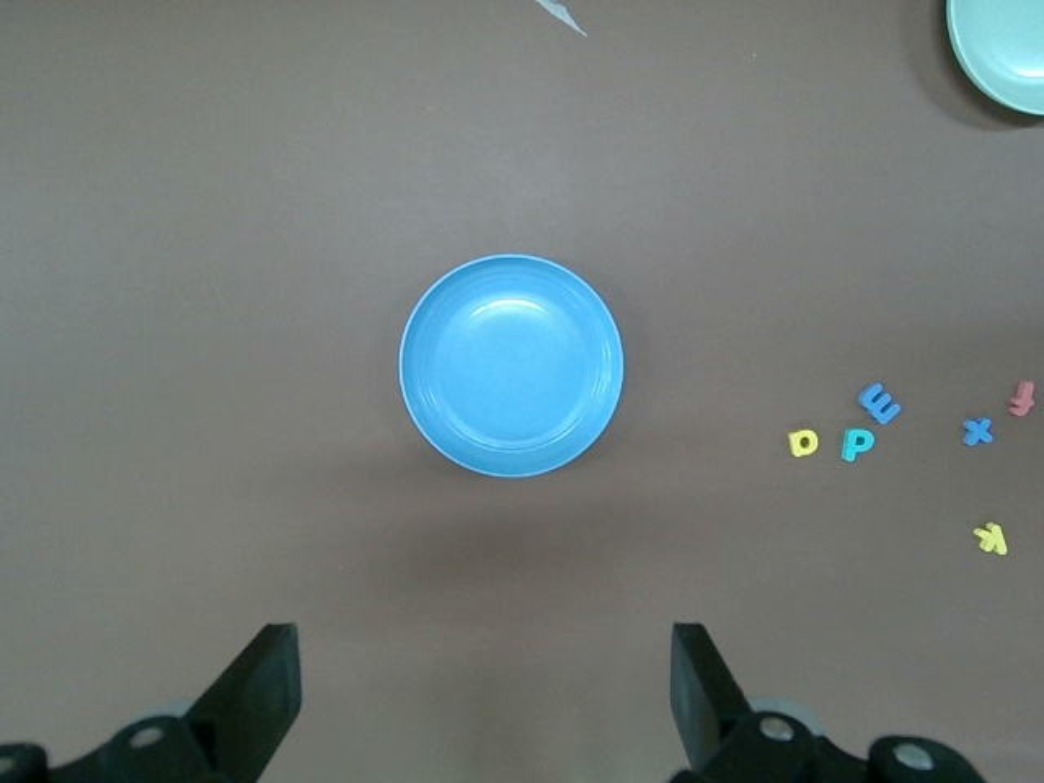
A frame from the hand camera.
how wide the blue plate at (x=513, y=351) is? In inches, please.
Just about 7.7 in.
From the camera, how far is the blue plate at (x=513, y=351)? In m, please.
0.571 m.
